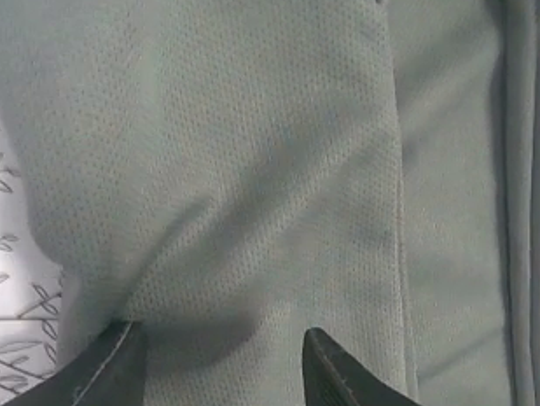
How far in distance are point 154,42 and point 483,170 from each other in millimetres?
112

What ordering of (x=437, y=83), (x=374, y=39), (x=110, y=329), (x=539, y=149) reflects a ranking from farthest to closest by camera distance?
1. (x=539, y=149)
2. (x=437, y=83)
3. (x=374, y=39)
4. (x=110, y=329)

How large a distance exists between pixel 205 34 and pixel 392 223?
0.065 m

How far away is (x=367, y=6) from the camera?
0.152 metres

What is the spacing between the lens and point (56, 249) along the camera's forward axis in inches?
5.09

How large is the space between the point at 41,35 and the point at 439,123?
0.363ft

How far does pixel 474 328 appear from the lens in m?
0.213

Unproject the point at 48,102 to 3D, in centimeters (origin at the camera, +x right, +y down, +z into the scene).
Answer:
(-4.0, -1.8, 12.2)

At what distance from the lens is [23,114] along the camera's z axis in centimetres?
12.2

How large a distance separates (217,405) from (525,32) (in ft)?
0.422

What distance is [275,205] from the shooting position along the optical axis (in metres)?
0.154

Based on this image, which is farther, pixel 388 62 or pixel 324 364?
pixel 388 62

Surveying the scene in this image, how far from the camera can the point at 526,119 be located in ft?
0.661

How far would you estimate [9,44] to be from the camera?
0.120m

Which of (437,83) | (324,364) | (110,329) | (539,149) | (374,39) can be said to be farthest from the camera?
(539,149)

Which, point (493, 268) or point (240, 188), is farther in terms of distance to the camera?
point (493, 268)

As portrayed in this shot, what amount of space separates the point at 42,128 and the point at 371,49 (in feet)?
0.243

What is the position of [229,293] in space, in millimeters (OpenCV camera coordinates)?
(-9, 20, 151)

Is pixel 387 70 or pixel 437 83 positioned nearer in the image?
pixel 387 70

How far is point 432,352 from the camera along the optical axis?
0.667 ft

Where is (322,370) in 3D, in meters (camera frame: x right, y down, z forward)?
(0.009, 0.028, 0.114)

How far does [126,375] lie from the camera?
0.125 meters
